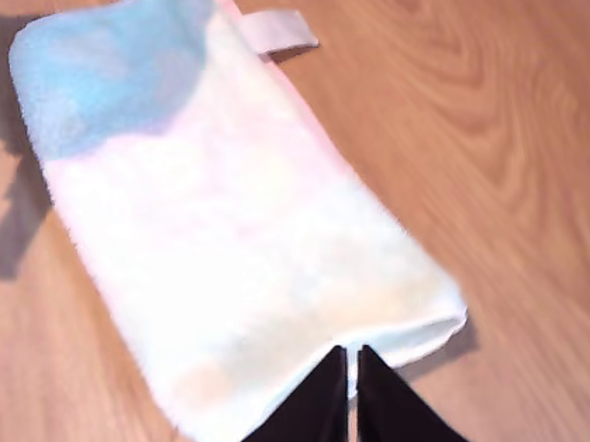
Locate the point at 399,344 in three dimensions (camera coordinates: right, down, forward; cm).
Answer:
(4.1, 4.8, 24.5)

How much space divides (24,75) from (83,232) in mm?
93

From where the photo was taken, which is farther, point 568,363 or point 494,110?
point 494,110

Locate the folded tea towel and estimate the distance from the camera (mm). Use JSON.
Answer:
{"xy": [227, 221], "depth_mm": 282}

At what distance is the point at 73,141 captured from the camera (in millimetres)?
301

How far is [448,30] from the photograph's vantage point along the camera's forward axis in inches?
13.52

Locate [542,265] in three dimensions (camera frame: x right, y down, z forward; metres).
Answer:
(0.108, 0.019, 0.270)

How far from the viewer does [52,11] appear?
1.235ft

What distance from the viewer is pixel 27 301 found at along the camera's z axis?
0.939ft

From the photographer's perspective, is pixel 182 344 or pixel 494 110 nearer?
pixel 182 344

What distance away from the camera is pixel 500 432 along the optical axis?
0.780 ft

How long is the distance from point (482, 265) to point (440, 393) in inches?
2.38

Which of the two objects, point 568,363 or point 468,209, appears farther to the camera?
point 468,209

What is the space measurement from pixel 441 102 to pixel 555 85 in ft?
0.194

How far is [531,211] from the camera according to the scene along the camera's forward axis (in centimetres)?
28.4

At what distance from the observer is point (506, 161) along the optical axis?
0.299 metres

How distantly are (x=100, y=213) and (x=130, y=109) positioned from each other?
58mm

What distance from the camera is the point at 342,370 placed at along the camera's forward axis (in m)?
0.114
